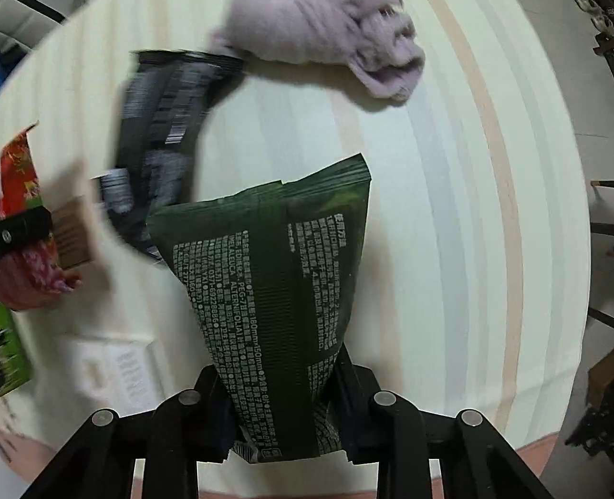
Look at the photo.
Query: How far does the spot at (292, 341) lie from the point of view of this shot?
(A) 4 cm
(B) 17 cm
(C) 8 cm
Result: (C)
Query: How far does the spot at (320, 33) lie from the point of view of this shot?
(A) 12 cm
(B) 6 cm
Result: (A)
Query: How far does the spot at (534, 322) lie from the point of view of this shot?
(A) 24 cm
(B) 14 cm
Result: (B)
